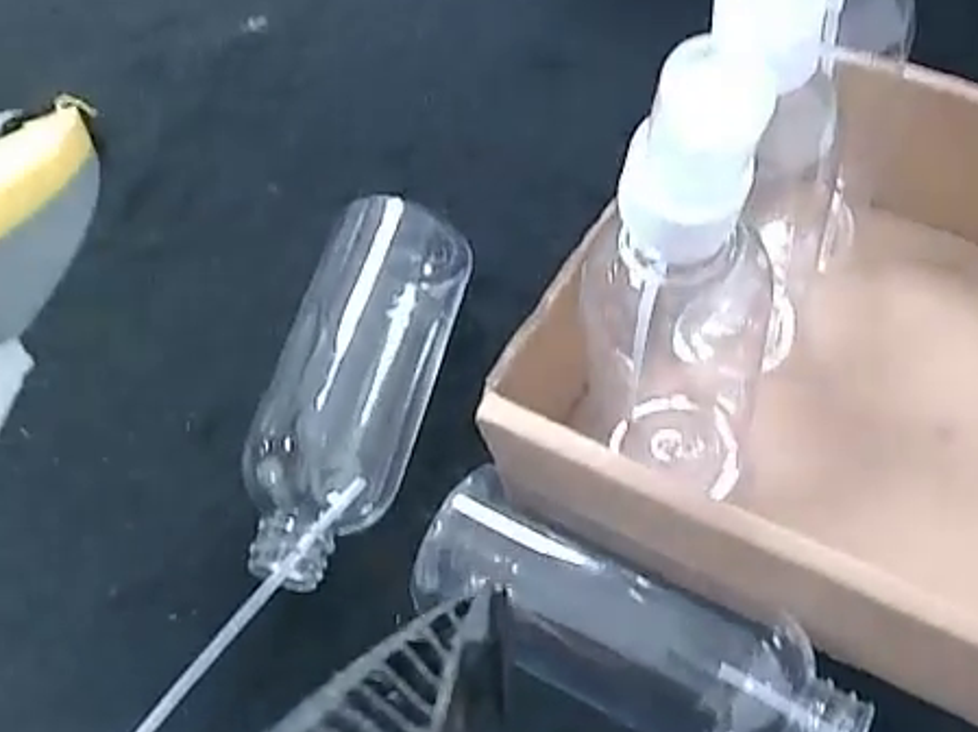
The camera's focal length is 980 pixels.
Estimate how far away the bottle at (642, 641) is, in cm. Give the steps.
Physical span ≈ 3.9 cm
Edges: (605, 713), (672, 586)
Span in pixels = √((672 − 605)² + (713 − 586)²) = 144 px
Depth = focal length × physical span / span in pixels = 980 × 3.9 / 144 = 26.5 cm
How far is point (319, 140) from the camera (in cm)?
35.5
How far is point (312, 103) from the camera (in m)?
0.363
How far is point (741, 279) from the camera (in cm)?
21.6
